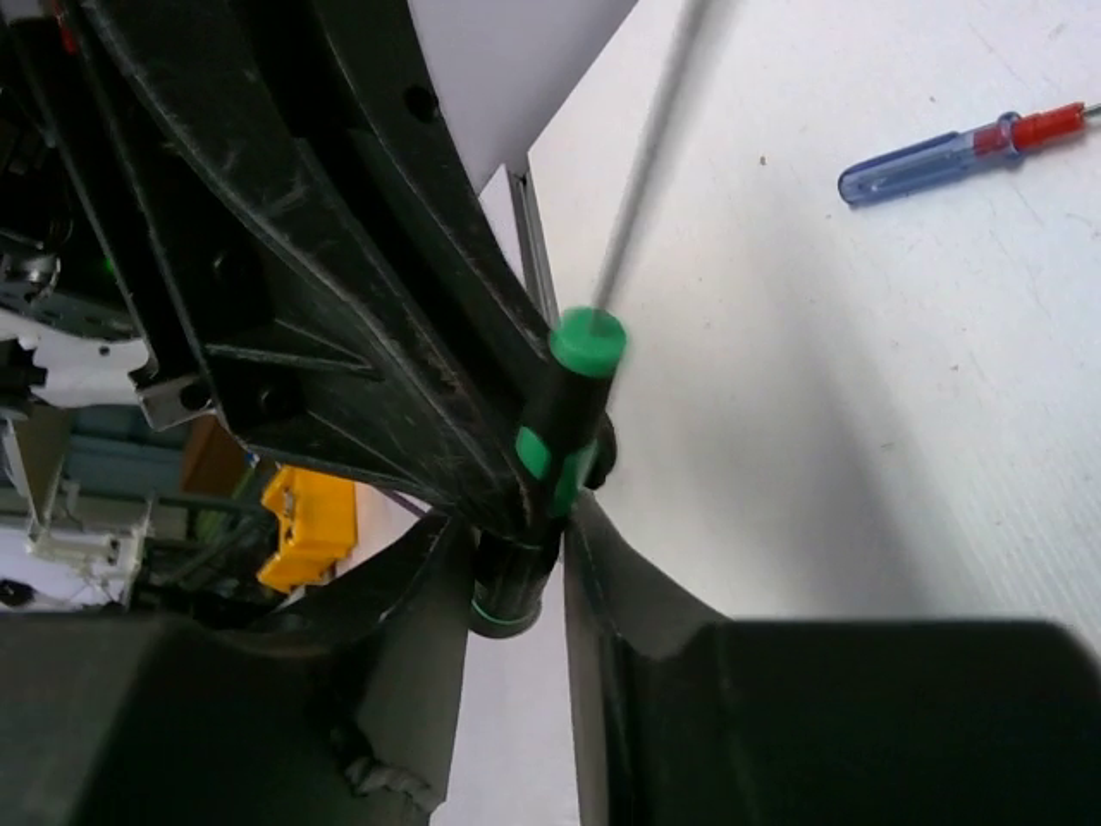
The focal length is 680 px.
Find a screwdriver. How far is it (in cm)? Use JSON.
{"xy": [947, 159], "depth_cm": 30.0}
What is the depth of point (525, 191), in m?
0.69
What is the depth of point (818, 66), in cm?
39.1
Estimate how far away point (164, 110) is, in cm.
10.8
